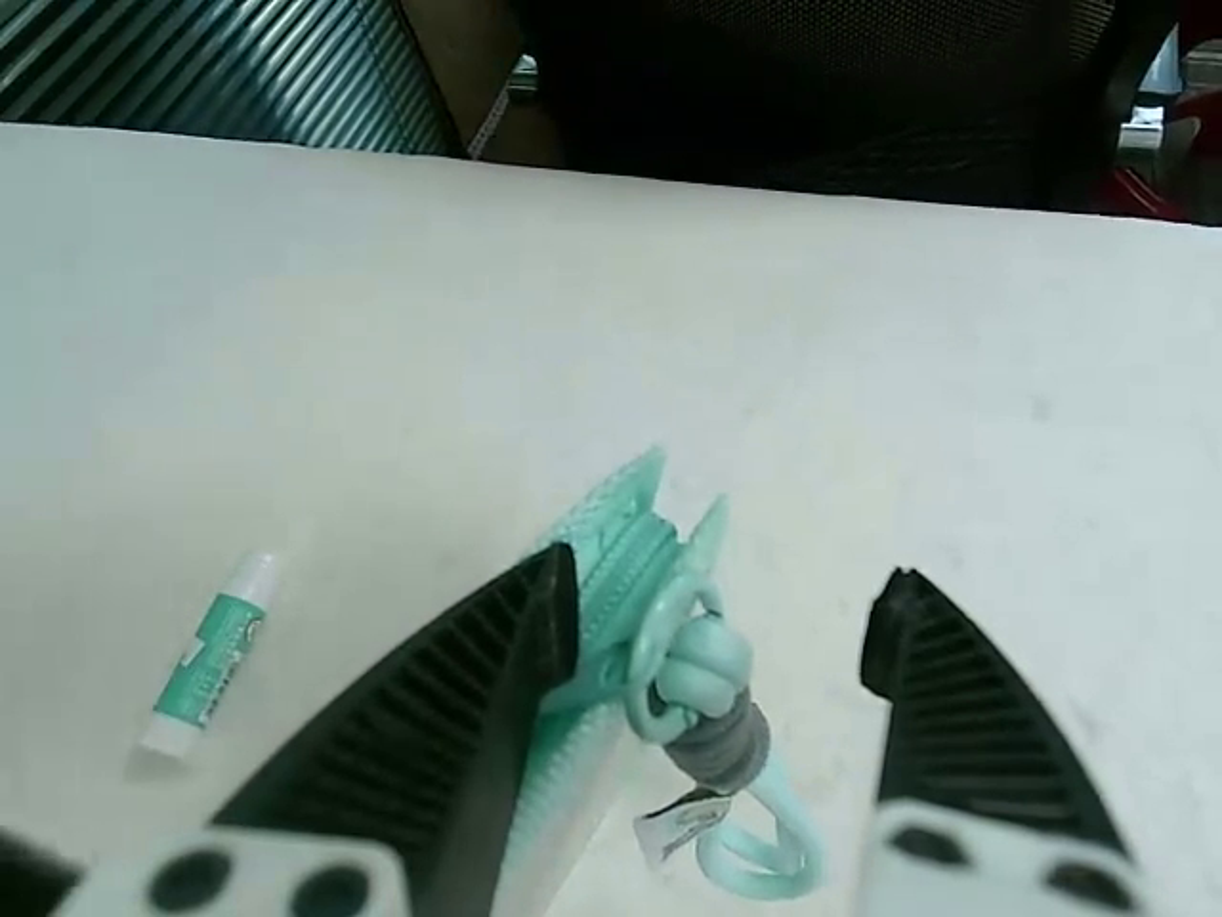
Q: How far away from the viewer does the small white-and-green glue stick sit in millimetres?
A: roughly 302 mm
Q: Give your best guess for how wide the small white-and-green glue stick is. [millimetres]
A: roughly 18 mm
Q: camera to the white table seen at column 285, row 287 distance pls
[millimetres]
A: roughly 362 mm
